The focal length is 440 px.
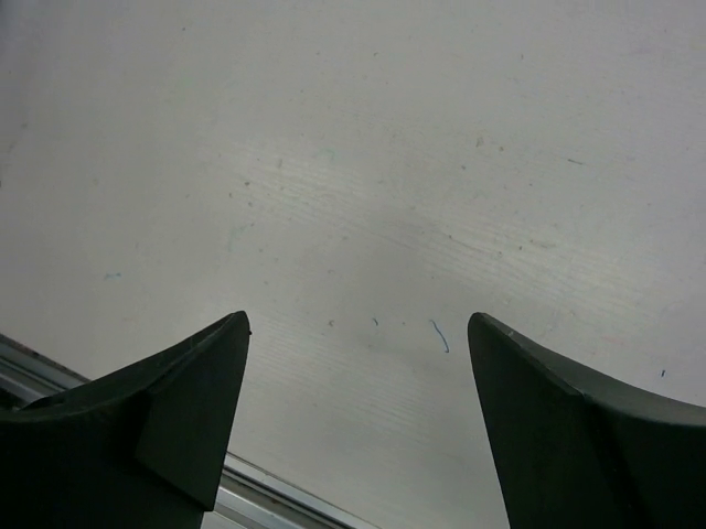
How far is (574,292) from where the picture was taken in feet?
0.91

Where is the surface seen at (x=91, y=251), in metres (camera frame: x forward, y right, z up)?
(0.350, -0.220, 0.016)

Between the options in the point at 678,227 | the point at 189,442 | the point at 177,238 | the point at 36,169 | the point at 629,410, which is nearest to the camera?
the point at 629,410

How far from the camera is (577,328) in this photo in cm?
27.5

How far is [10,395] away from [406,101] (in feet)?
1.29

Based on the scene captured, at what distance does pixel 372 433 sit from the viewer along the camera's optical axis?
294 mm

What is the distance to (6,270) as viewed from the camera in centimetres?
36.4

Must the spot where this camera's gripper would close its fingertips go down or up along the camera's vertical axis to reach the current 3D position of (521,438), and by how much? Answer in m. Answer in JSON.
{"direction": "down", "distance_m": 0.020}

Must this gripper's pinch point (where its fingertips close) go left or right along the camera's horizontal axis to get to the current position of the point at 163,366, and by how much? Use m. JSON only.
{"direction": "left", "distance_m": 0.042}

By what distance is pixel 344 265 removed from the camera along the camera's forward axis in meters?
0.31

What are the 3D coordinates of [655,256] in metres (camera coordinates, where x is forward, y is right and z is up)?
(0.269, 0.184, 0.010)

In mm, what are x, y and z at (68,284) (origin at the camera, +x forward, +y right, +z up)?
(351, -240, -11)

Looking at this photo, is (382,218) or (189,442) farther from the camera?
(382,218)

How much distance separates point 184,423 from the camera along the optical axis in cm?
9.4

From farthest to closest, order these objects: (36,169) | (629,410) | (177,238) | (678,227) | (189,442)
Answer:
(36,169) → (177,238) → (678,227) → (189,442) → (629,410)

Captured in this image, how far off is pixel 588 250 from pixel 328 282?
0.570 feet

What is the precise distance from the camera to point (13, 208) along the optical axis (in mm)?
368

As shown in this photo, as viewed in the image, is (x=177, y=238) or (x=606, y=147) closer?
(x=606, y=147)

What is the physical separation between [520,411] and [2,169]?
461 mm

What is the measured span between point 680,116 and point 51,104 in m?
0.48

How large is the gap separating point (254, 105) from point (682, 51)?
0.29 m

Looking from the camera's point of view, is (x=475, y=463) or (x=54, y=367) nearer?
(x=475, y=463)

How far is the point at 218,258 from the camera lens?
0.33 meters

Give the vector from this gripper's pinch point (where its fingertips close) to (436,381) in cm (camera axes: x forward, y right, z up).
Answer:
(14.0, 5.1, -5.6)

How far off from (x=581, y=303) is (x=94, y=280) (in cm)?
36.3

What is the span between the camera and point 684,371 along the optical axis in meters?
0.26

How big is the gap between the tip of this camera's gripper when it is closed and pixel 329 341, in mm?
160
